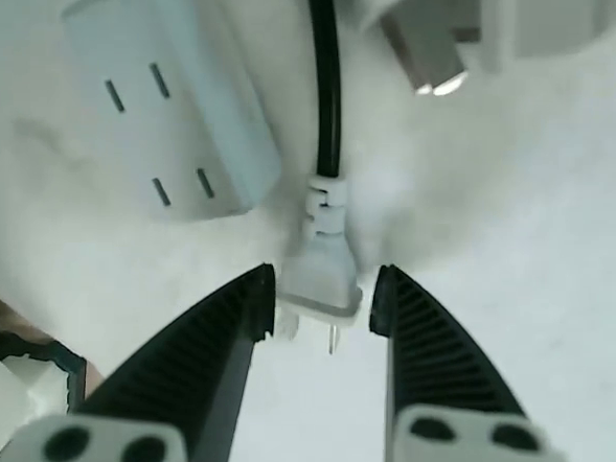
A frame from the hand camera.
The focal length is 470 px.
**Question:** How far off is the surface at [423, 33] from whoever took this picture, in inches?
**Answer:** 3.5 inches

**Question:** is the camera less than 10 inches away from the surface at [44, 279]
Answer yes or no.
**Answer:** Yes

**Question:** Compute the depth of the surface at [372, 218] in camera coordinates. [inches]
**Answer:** 4.8 inches

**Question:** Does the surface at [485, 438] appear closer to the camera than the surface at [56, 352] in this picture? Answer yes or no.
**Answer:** Yes

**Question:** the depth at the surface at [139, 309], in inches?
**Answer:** 6.5 inches

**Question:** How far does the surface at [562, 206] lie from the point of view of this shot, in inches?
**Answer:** 4.3 inches

